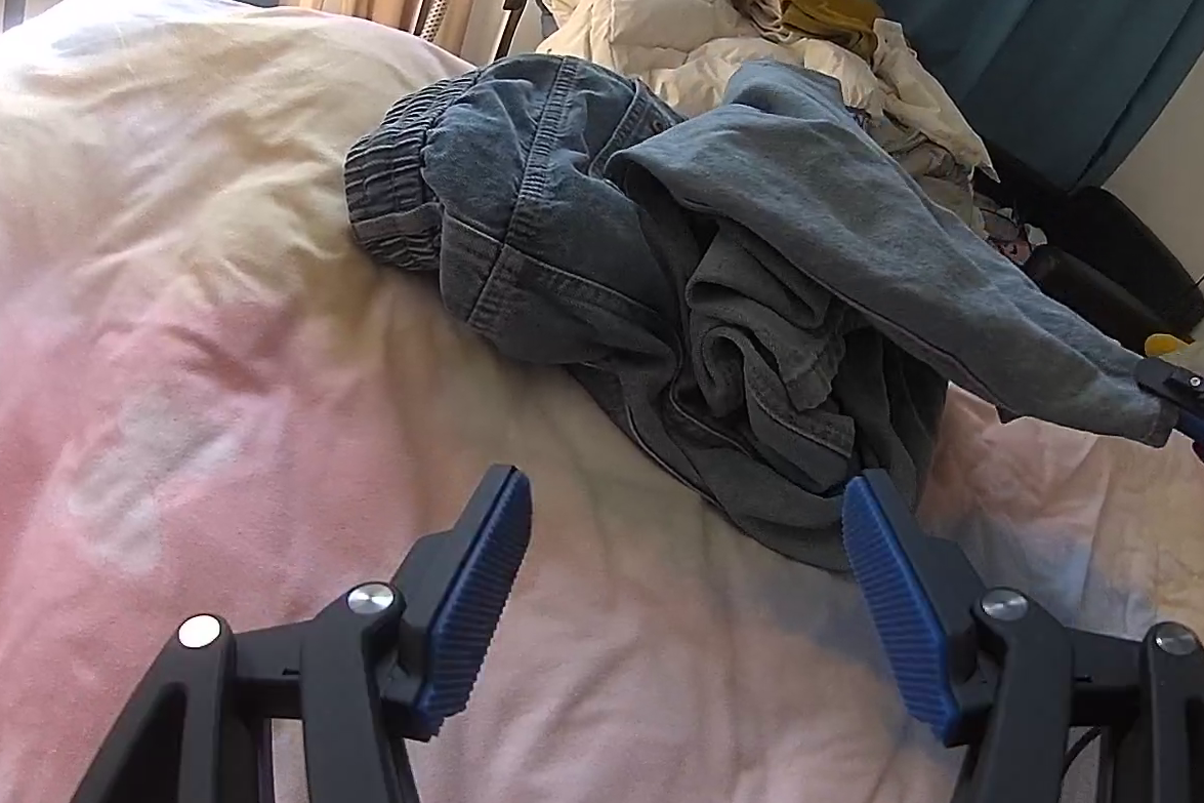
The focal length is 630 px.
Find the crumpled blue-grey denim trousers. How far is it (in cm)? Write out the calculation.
Pixel: (640, 275)
Endpoints: (643, 449), (874, 139)
Size in pixels = √((874 - 643)² + (449 - 139)²) = 387 px
Real size ≈ 18.5 cm
Distance = focal length × real size / size in pixels = 630 × 18.5 / 387 = 30.1 cm
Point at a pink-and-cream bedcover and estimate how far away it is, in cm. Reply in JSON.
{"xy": [171, 336], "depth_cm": 18.5}
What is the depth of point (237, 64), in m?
0.294
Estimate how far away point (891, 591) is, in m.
0.092
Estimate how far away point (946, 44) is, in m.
1.369
